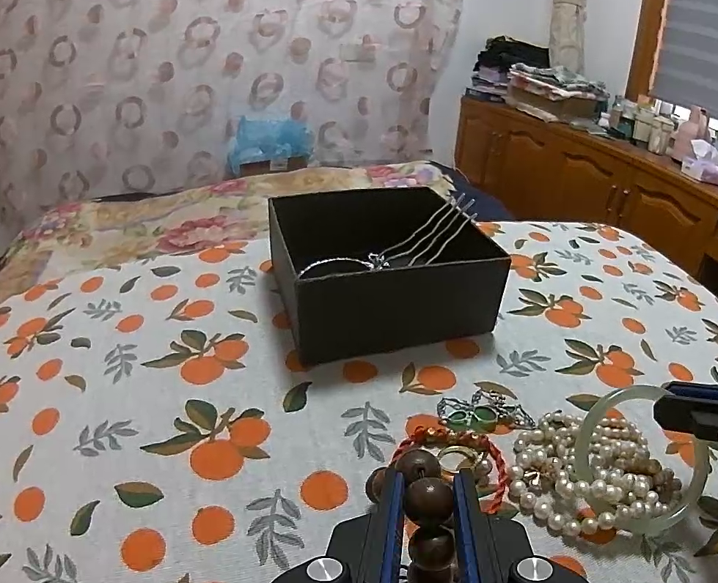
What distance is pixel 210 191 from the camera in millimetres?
1367

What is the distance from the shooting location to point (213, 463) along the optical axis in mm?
195

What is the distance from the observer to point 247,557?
15.5 cm

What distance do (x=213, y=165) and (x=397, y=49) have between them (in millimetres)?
1028

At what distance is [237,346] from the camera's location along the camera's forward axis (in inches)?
10.61

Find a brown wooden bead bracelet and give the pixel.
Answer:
(430, 551)

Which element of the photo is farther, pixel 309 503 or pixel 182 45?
pixel 182 45

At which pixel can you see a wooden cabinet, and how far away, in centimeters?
(614, 188), 139.3 centimeters

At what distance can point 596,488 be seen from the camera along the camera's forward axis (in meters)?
0.165

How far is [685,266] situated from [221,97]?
198.4 cm

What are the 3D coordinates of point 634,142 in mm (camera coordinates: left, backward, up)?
(-1100, -1564, 680)

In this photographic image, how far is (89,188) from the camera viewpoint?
183.6cm

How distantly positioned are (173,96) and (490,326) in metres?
2.016

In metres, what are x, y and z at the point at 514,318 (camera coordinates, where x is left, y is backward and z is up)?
(-0.109, -0.306, -0.017)

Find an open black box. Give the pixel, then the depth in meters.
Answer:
(390, 272), 0.237 meters

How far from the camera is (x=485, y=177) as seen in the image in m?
2.174

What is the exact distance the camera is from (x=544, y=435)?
21.0 centimetres

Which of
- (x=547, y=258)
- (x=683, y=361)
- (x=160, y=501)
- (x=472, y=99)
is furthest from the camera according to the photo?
(x=472, y=99)

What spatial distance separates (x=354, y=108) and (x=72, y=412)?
6.941ft

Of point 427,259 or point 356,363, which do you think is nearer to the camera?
point 356,363
